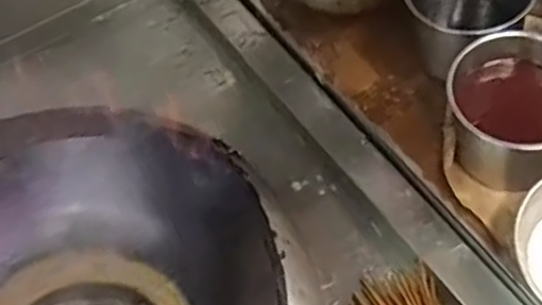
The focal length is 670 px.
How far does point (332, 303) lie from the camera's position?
794mm

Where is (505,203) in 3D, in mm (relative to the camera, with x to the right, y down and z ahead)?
(262, 58, 719)

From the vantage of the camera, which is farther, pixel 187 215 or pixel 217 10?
pixel 217 10

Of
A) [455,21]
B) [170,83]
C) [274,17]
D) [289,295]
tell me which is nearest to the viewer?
[289,295]

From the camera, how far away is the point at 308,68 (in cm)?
88.8

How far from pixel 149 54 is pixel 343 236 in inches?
17.29

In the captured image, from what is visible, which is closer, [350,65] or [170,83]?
[350,65]

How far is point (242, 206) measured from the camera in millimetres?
729

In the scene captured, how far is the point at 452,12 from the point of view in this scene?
827 mm

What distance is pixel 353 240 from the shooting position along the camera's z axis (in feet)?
2.72

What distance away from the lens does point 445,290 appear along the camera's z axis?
2.318 feet

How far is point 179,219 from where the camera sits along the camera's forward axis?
741 mm

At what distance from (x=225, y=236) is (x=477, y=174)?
289mm

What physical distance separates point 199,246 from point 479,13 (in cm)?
45.7

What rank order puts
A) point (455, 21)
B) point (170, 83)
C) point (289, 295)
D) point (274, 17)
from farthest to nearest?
1. point (170, 83)
2. point (274, 17)
3. point (455, 21)
4. point (289, 295)

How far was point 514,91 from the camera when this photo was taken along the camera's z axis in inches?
28.30

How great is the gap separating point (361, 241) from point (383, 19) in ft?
0.95

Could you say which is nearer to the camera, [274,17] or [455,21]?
[455,21]

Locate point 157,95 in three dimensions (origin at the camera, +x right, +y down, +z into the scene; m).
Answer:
(-0.168, -0.088, 1.069)

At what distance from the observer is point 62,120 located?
738 millimetres

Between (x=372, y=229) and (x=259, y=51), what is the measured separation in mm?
292

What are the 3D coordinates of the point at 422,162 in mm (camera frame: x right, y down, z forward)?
(183, 12, 790)

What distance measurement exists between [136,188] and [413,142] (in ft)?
1.07
